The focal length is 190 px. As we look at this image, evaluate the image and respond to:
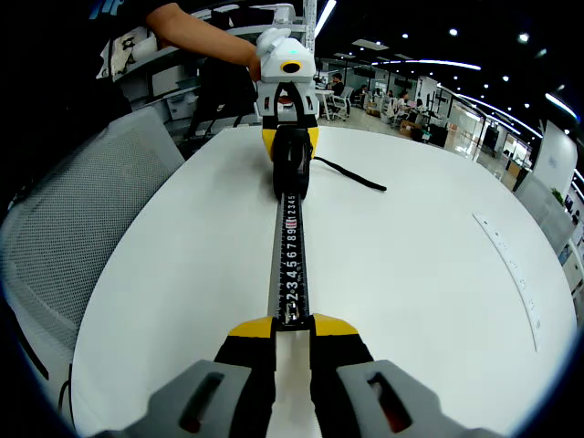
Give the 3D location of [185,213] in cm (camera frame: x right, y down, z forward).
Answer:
(-14.5, -1.6, 22.5)

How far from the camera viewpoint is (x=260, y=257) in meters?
0.181

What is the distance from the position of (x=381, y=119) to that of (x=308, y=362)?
17.854 ft

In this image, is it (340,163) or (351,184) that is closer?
(351,184)

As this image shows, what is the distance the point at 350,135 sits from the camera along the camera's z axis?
19.88 inches

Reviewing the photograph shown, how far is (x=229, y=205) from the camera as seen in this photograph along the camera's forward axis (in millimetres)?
239

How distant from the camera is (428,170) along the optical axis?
0.374m

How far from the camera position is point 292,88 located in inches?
9.09

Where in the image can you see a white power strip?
[507,260]

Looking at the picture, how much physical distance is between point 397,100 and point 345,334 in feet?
17.205

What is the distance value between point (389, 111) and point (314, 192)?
5056 mm

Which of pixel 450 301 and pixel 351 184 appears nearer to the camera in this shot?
pixel 450 301

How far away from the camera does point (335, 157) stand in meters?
0.367

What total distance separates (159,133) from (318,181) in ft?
1.120

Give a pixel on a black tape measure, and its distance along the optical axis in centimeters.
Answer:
[292, 165], 21.5 centimeters

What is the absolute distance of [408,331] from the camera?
0.124 m

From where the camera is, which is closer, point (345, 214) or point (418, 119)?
point (345, 214)

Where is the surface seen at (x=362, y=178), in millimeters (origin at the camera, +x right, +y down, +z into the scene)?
(107, -76, 290)

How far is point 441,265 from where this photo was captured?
17.4 cm
